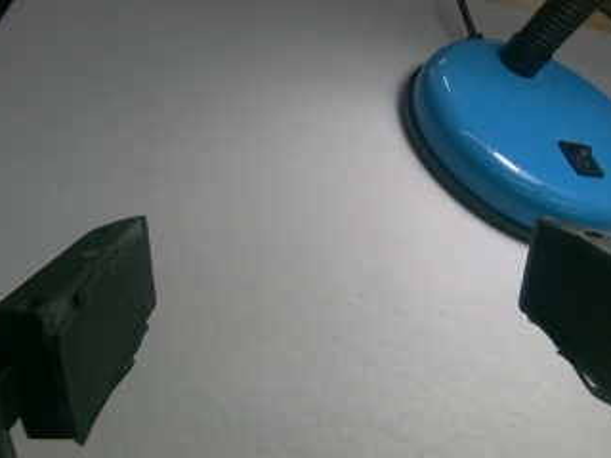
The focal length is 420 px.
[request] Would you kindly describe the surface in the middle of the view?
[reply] It is a plain, pale grey or white surface.
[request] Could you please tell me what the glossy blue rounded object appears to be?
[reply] It appears to be the base of a desk lamp.
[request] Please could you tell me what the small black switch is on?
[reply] The blue rounded base
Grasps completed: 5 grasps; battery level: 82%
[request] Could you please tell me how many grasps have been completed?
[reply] 5 grasps have been completed.
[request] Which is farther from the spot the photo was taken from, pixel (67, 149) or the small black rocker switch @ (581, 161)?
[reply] The small black rocker switch @ (581, 161).
